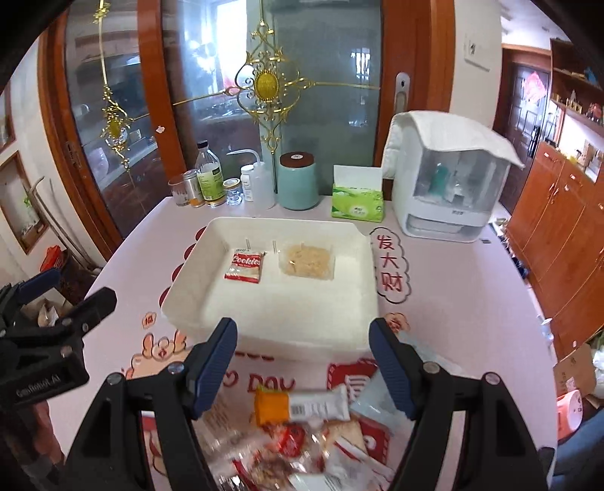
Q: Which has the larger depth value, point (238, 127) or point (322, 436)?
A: point (238, 127)
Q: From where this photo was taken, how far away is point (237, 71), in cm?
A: 44.2 cm
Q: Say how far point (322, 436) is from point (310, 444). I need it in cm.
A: 2.0 cm
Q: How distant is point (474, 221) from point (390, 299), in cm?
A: 29.8 cm
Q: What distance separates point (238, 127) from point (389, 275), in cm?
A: 56.3 cm
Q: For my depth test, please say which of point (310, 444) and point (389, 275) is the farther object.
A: point (389, 275)
